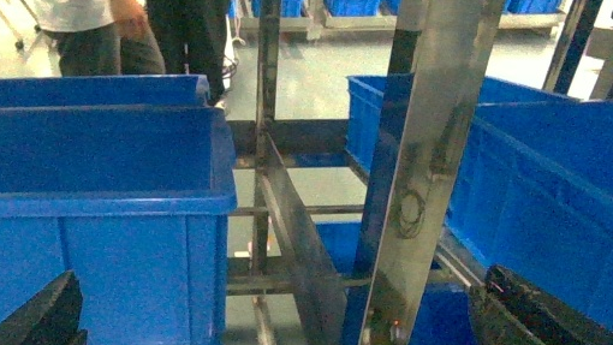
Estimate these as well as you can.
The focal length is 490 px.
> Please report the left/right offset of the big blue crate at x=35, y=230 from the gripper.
left by 6.6 inches
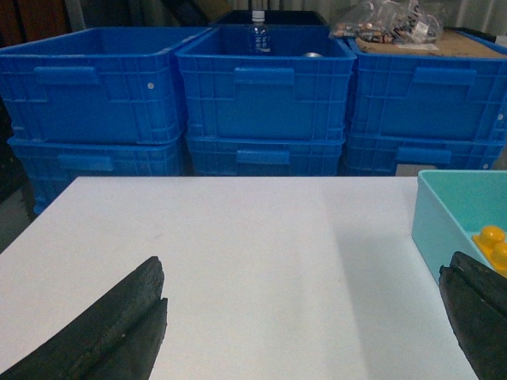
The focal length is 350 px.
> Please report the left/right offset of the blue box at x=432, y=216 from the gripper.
right by 7.2 inches
